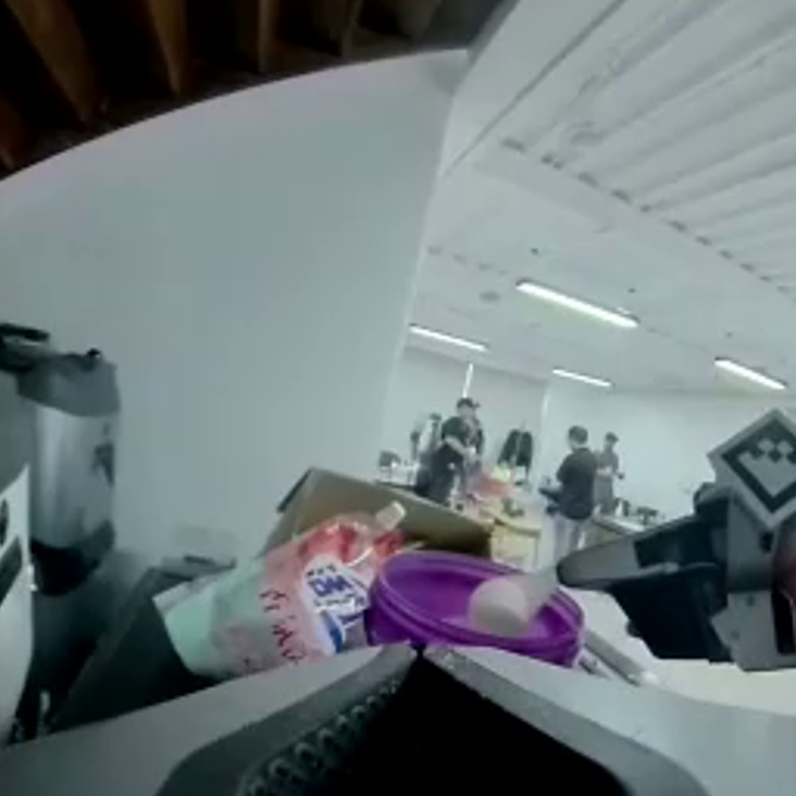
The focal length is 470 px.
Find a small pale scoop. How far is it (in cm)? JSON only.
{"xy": [511, 604], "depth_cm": 32.7}
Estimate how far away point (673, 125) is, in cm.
176.9
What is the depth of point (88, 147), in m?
1.186
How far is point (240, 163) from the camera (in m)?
1.359
